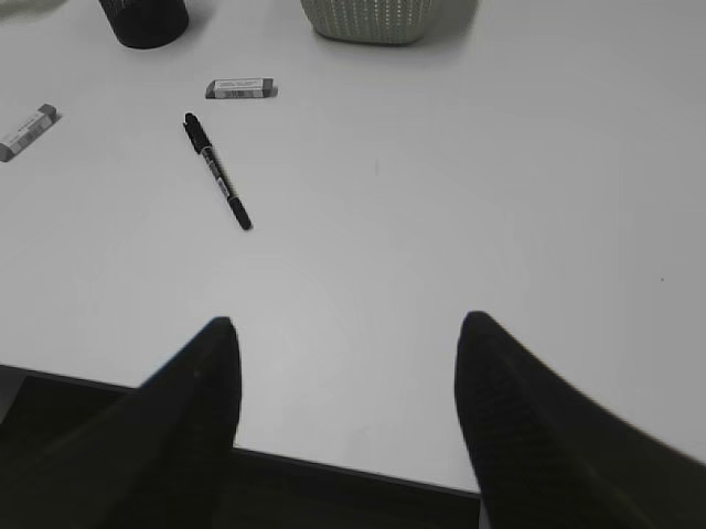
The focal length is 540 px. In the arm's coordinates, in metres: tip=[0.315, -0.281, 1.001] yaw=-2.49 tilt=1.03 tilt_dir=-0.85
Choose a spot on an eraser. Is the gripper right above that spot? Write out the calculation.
Eraser: at (222, 88)
Going straight down, the gripper lands at: (385, 513)
Error right in the picture ~ -0.134 m
Error up in the picture ~ 0.357 m
Picture right, in the arm's axes = (cos(yaw), sin(yaw)) = (cos(-2.49), sin(-2.49)) = (-0.795, -0.606)
Picture up, in the arm's axes = (-sin(yaw), cos(yaw)) = (0.606, -0.795)
Move = error right * picture right + error up * picture up = -0.134 * (-0.795, -0.606) + 0.357 * (0.606, -0.795) = (0.323, -0.203) m
New position = tip + move = (0.315, -0.281) + (0.323, -0.203) = (0.638, -0.484) m
Length of the move = sqrt(0.323**2 + (-0.203)**2) = 0.381 m
Lined up (within 0.02 m)? 0.381 >= 0.02, so no
